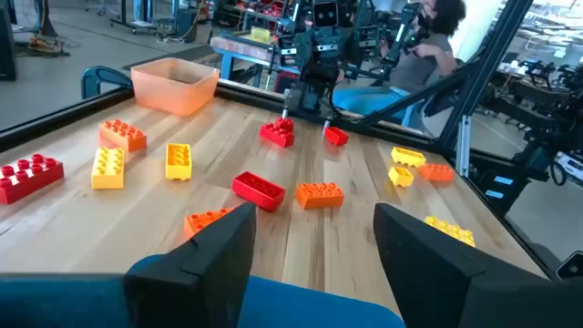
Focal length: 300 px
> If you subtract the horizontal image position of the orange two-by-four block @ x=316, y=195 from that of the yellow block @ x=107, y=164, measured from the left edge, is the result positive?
No
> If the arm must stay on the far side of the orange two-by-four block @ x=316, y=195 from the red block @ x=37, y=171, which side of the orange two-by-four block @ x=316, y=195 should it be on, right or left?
Right
